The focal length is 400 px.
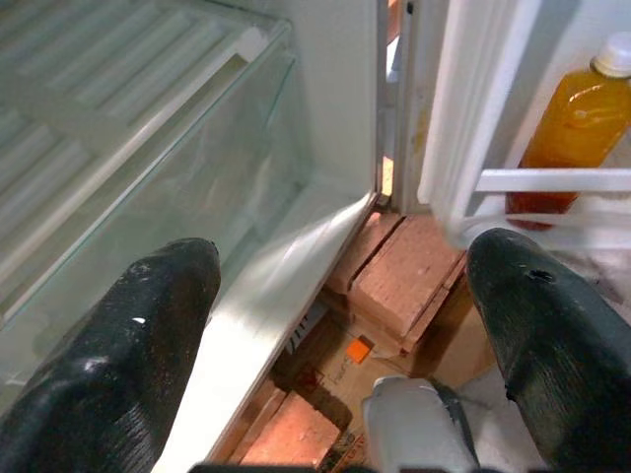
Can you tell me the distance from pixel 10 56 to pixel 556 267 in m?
0.433

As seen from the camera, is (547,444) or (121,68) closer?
(547,444)

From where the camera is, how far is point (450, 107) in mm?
315

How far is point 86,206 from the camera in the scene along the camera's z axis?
26.6 centimetres

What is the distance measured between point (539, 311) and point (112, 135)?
0.969ft

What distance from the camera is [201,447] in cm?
38.3

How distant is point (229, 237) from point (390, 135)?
0.666 feet

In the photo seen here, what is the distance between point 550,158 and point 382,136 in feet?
0.528

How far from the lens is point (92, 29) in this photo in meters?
0.344

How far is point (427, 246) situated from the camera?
0.529 meters

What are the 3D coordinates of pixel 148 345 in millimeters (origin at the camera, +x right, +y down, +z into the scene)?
(-27, 17, 62)

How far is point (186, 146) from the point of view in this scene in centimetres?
31.8

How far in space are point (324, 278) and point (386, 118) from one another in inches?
7.60

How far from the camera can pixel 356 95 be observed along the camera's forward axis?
381 millimetres

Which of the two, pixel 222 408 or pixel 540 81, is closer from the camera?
pixel 540 81

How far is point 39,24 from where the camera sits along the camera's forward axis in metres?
0.354

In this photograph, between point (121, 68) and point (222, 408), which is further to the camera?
point (222, 408)

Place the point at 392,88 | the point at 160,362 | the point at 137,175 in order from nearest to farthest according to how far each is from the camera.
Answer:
the point at 160,362 → the point at 137,175 → the point at 392,88

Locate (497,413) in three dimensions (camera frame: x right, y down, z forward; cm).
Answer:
(26.5, 26.2, 59.1)

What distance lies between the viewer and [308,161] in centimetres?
49.5

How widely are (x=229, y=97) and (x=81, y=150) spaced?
0.399 ft

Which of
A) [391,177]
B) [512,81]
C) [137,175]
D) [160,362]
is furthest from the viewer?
[391,177]

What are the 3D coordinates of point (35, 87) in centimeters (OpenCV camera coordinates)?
(-22.7, -12.1, 31.3)
